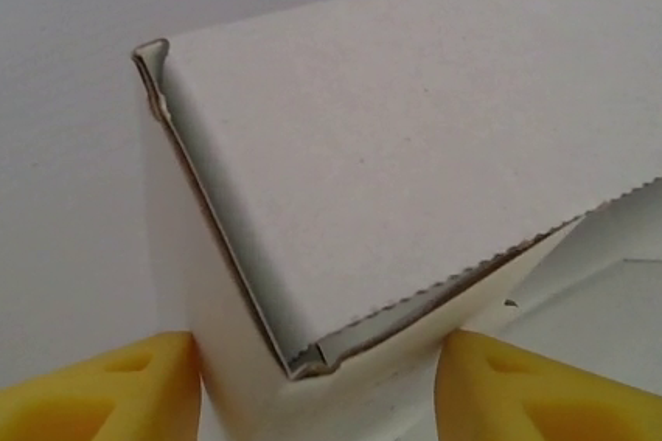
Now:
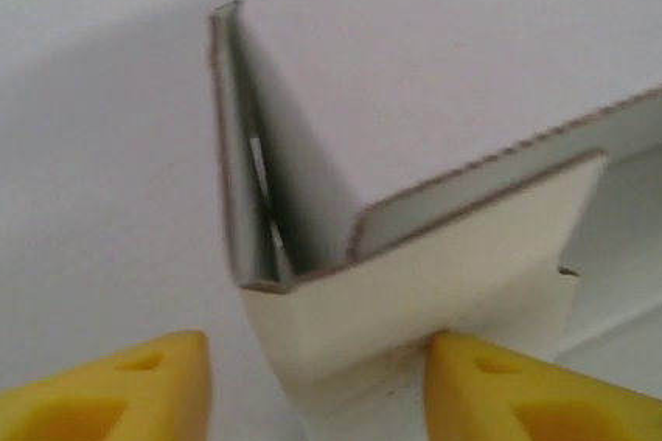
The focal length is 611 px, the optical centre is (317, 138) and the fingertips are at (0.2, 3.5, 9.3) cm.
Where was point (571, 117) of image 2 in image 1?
[513, 244]
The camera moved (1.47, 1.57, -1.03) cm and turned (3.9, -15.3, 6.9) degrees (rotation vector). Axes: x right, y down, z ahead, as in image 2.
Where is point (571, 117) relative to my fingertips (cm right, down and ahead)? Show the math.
Match in image 1: (513, 244)
Lens distortion: small
Corrected for the turn = (513, 244) rotated by (-3.9, 15.3, -6.9) degrees = (736, 267)
Shift in x = 736 - 571 = 165 px
Pixels from centre = 736 - 317 = 419 px
Depth = (focal length × move right - pixels from centre × move ahead) / shift = (611 × 1.47 - 419 × (-1.03)) / 165 = (898.17 - (-431.57)) / 165 = 1329.74 / 165 = 8.1 cm
Right of the camera = (x - centre x) × depth / focal length = (571 - 317) × 8.1 / 611 = 3.4 cm
Down from the camera = (y - centre y) × depth / focal length = (117 - 138) × 8.1 / 611 = -0.3 cm
From the fingertips = (right, down, depth) - fingertips = (3.4, -0.3, 8.1) - (0.2, 3.5, 9.3) = (3.2, -3.8, -1.2) cm
Between the fingers? no
